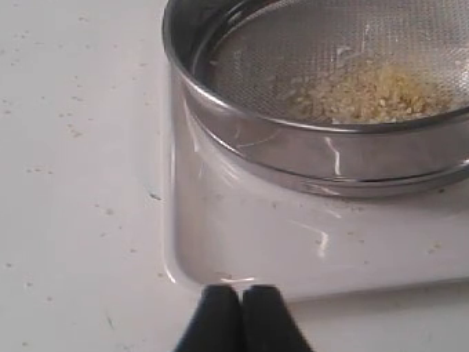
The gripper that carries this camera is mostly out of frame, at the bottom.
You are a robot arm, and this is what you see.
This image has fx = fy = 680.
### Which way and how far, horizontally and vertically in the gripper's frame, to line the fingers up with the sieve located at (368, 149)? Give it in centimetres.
right by 5.6 centimetres; down by 2.5 centimetres

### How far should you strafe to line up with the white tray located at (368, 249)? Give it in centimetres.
right by 5.9 centimetres

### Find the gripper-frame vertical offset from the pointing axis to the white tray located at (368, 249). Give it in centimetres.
down by 7.1 centimetres

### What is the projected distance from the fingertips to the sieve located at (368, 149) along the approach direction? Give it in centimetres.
~16.2 centimetres

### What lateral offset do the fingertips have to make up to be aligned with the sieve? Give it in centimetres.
right by 5.6 centimetres

